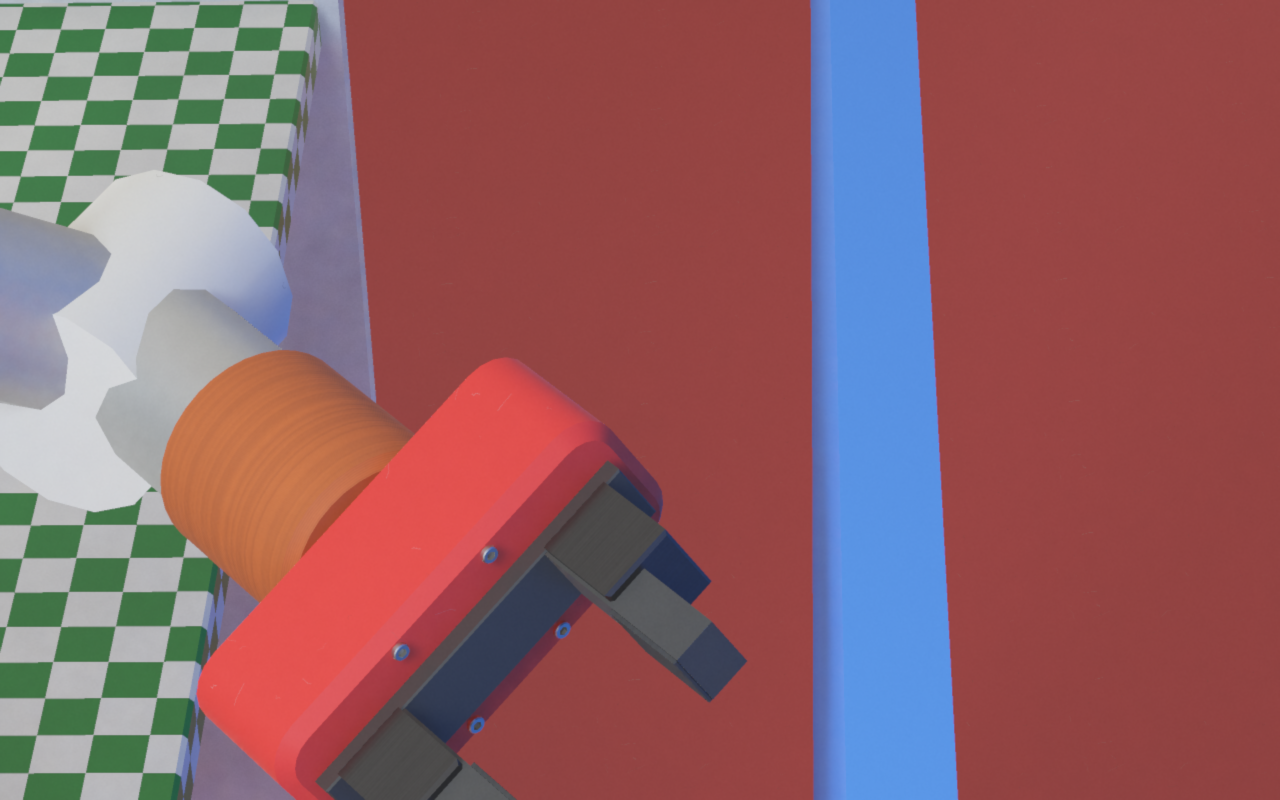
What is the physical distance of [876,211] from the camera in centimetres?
88.5

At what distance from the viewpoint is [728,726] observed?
265.4 centimetres

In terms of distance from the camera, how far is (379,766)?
1.041 m

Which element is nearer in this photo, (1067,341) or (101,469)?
(101,469)

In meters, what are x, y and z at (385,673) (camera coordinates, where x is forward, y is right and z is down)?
(1.051, -0.066, 0.071)

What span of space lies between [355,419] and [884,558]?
1.107ft

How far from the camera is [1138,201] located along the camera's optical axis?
10.293 feet

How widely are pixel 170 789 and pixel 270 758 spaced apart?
49.0 centimetres

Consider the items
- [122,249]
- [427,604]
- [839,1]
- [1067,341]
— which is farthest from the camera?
[1067,341]

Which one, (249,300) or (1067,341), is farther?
(1067,341)

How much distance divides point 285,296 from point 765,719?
148.7 centimetres

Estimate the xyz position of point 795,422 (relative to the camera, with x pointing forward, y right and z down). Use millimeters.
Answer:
(2919, 112, 16)

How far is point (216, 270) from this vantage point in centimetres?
117.8

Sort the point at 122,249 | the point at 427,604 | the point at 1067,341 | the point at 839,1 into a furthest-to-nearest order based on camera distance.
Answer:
the point at 1067,341 → the point at 122,249 → the point at 427,604 → the point at 839,1

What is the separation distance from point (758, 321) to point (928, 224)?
0.182m

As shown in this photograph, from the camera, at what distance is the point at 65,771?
153.8cm

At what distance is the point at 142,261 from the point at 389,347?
184.3 centimetres

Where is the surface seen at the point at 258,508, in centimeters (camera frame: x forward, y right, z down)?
(108.9, -10.2, 2.9)

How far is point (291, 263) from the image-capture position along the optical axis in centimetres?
208.7

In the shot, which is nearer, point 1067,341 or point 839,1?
point 839,1

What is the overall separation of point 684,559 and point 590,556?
2.4 centimetres

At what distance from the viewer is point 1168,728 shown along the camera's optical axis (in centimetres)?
264.0

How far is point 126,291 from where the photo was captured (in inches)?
45.50
